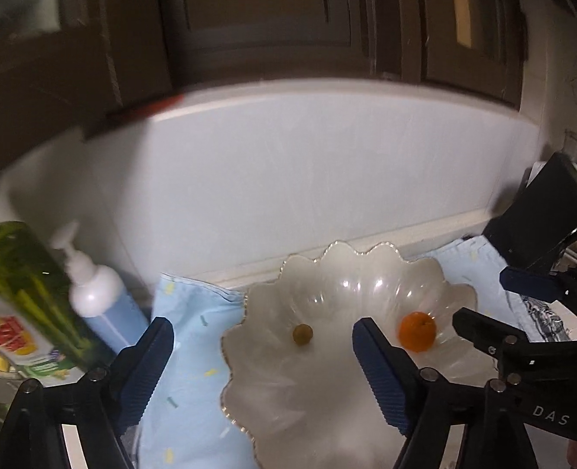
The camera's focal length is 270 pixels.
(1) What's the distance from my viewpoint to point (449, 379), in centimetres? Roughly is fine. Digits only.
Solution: 22
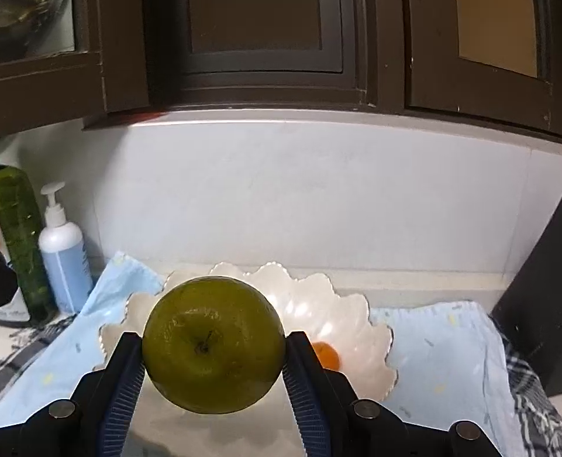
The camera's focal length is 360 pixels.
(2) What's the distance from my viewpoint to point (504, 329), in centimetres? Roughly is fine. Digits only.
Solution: 42
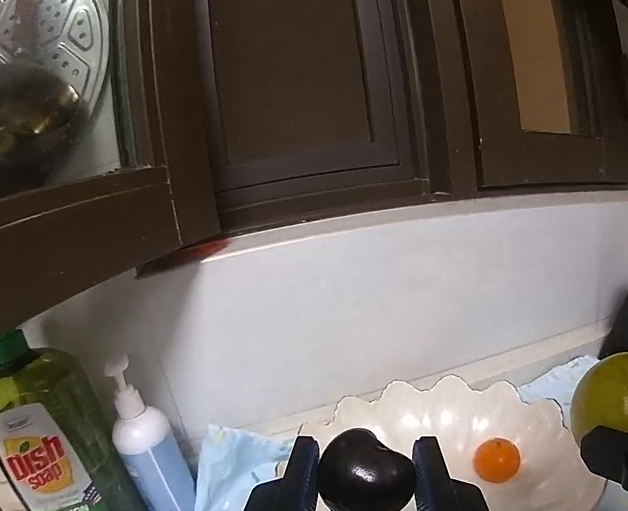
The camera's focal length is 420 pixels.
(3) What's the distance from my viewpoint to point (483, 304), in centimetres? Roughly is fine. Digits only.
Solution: 47
